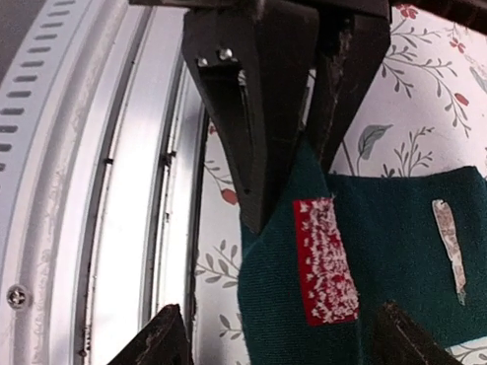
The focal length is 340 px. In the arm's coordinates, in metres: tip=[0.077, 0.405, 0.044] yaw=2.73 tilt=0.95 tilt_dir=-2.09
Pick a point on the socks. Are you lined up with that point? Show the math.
Socks: at (392, 258)
Spot straight below the gripper: (280, 319)
Error right in the picture: about 0.055 m
Error up in the picture: about 0.022 m
Picture right, in the arm's axes = (cos(yaw), sin(yaw)) = (cos(2.73), sin(2.73)) = (-0.916, 0.400)
Picture up, in the arm's axes = (-sin(yaw), cos(yaw)) = (-0.400, -0.916)
Move = error right * picture right + error up * picture up = 0.055 * (-0.916, 0.400) + 0.022 * (-0.400, -0.916) = (-0.059, 0.002) m
Target = tip + move = (0.077, 0.405) + (-0.059, 0.002) = (0.018, 0.407) m
Length of the move = sqrt((-0.059)^2 + 0.002^2) = 0.059 m
Lined up (within 0.02 m)? 0.059 >= 0.02, so no
